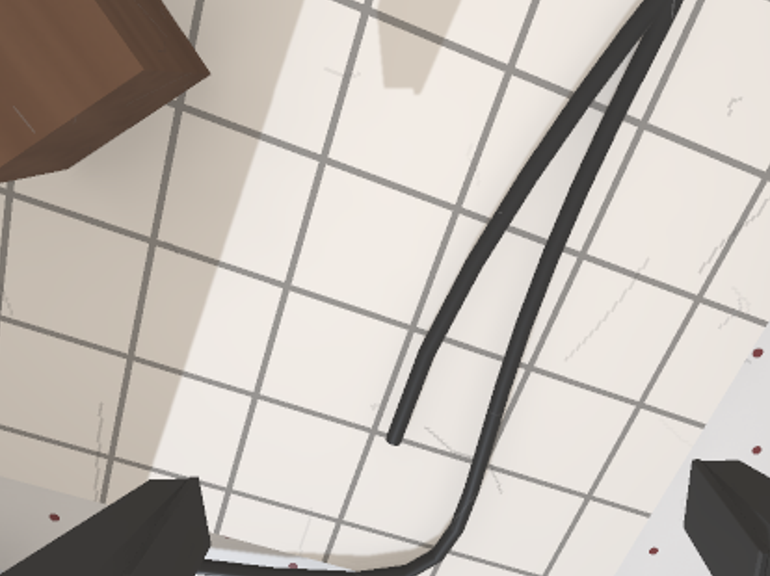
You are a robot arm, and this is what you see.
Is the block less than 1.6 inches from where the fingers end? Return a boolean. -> False
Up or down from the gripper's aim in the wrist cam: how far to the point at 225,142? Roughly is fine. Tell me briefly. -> Approximately 2 inches up.
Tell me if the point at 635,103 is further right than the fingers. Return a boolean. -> True
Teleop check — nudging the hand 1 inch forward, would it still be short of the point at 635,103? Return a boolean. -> True
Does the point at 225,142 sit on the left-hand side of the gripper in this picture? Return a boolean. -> True
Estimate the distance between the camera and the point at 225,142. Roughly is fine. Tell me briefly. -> The camera is 4 inches from the point at 225,142.
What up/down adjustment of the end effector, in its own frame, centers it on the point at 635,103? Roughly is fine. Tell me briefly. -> Around 2 inches up, I think.
